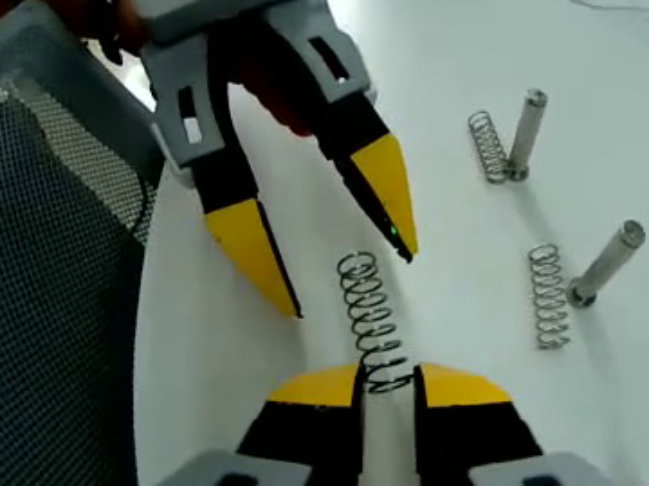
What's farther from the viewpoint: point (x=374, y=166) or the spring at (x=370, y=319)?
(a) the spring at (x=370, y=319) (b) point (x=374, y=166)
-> a
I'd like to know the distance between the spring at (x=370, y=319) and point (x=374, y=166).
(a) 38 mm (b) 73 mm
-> b
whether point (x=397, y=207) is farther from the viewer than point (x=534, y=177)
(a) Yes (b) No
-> b
